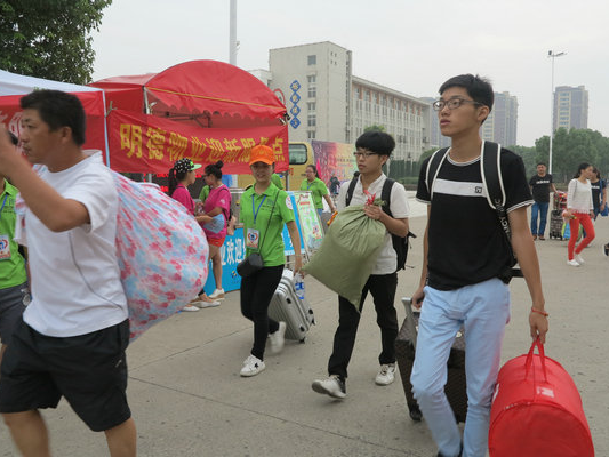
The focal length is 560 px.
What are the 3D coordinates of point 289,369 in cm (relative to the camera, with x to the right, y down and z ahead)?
(-12, 116, 460)

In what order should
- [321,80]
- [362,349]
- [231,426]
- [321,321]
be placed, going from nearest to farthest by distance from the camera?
[231,426] < [362,349] < [321,321] < [321,80]

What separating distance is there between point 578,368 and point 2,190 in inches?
179

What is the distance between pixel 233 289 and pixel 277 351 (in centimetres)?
298

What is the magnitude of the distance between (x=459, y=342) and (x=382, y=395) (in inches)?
39.1

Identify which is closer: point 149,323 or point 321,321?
point 149,323

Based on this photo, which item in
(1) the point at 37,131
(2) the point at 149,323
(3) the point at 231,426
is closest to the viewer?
(1) the point at 37,131

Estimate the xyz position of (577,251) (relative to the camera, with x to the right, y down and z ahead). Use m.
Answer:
(4.86, 0.42, 10.10)

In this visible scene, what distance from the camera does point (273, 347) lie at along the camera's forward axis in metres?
5.05

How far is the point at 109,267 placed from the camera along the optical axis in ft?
6.87

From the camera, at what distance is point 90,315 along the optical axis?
205cm

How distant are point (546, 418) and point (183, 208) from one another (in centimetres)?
169

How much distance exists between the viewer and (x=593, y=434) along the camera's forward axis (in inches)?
132

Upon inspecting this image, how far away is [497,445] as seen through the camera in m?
2.27

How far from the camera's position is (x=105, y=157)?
21.9 ft

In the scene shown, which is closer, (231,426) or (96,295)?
(96,295)

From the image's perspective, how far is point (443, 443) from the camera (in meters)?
2.74

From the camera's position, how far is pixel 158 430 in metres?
3.44

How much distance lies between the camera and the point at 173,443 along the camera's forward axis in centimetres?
327

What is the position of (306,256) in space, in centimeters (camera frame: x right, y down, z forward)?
(3, 42, 848)

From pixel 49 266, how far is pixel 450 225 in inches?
70.1

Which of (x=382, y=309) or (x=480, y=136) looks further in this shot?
(x=382, y=309)

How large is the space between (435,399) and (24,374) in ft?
5.81
